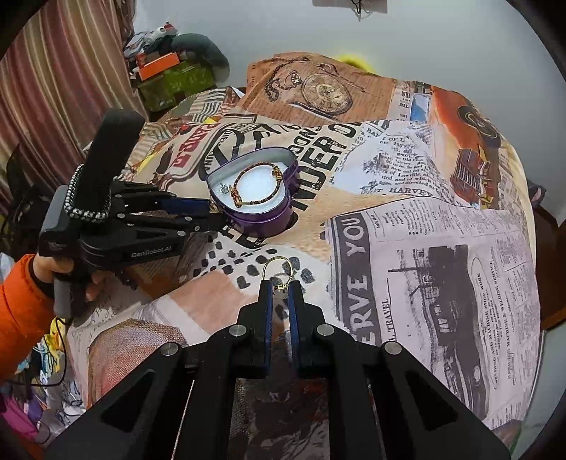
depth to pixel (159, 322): 0.13 m
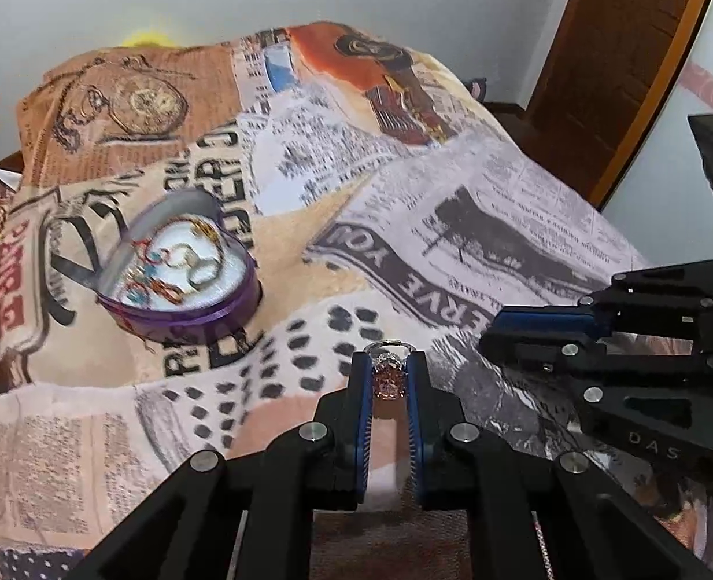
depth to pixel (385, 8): 1.16 m
